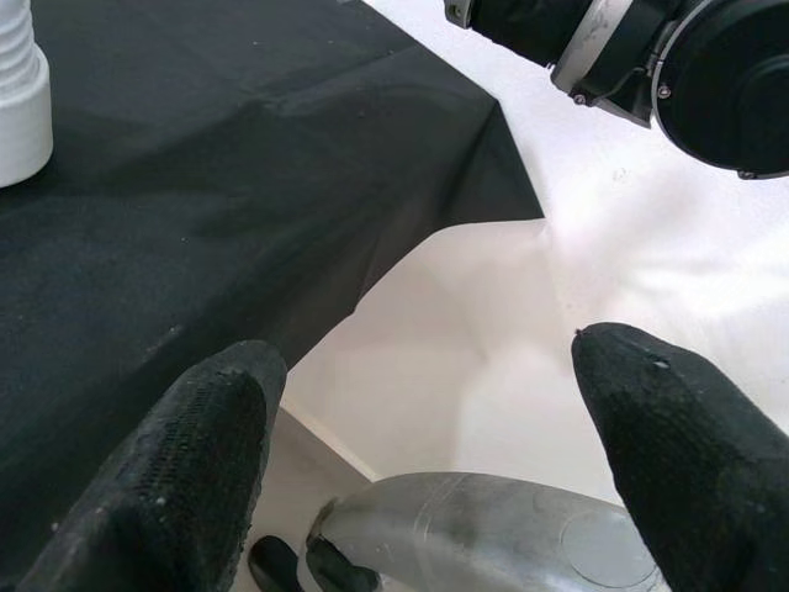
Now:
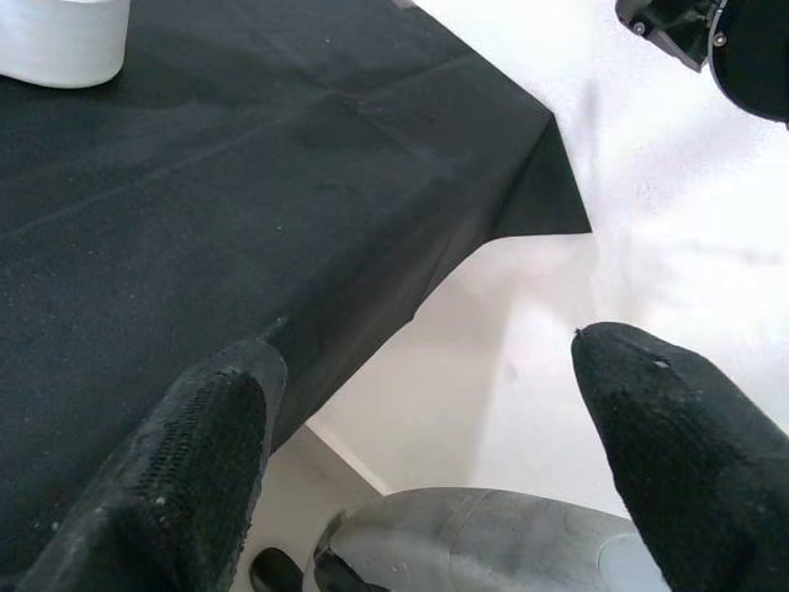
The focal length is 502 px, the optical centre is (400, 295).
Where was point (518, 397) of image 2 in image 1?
[491, 384]
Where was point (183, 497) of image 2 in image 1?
on the gripper
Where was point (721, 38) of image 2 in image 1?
moved
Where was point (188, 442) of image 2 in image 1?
on the gripper
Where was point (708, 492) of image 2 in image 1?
on the gripper
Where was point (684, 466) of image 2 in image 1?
on the gripper
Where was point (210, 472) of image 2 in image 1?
on the gripper
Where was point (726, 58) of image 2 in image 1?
moved
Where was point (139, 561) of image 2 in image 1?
on the gripper
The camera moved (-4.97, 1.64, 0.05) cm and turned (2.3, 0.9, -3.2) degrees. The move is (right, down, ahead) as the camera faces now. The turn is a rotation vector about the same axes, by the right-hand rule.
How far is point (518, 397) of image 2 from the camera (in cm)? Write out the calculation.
In image 1: (491, 384)
Lens distortion: small
With the camera's turn undone = (491, 384) rotated by (-2.3, -0.9, 3.2) degrees = (478, 409)
Shift in x = 478 - 518 = -40 px
Pixels from centre = 478 - 400 = 78 px
Depth = (focal length * move right - pixels from centre * move ahead) / shift = (502 * (-4.97) - 78 * 0.05) / (-40) = (-2494.94 - 3.9) / (-40) = -2498.84 / (-40) = 62.5 cm
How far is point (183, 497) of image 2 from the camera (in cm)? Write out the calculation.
In image 1: it moves with the camera, so can't triangulate
Estimated depth ≈ 6.2 cm
